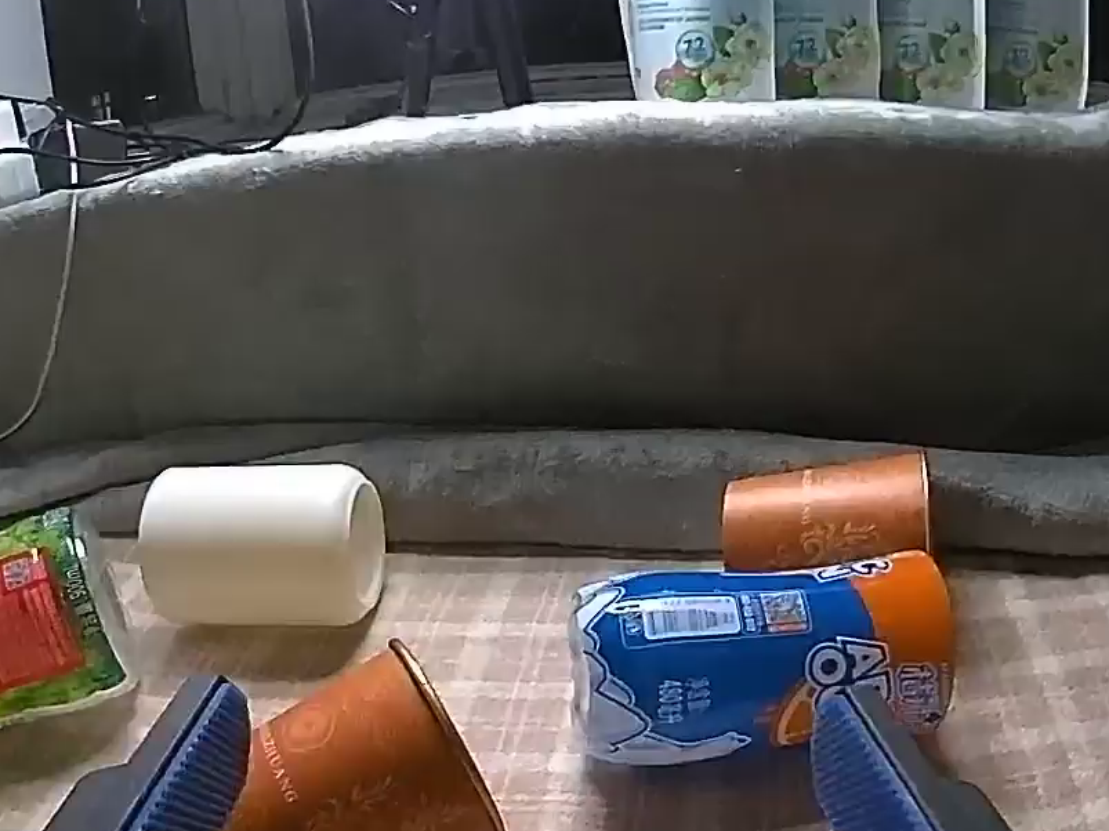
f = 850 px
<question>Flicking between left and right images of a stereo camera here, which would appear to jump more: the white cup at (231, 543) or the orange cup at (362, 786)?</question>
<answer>the orange cup</answer>
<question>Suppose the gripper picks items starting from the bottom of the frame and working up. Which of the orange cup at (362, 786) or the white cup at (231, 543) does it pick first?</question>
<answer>the orange cup</answer>
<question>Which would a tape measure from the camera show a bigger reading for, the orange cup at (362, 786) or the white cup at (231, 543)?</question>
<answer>the white cup</answer>
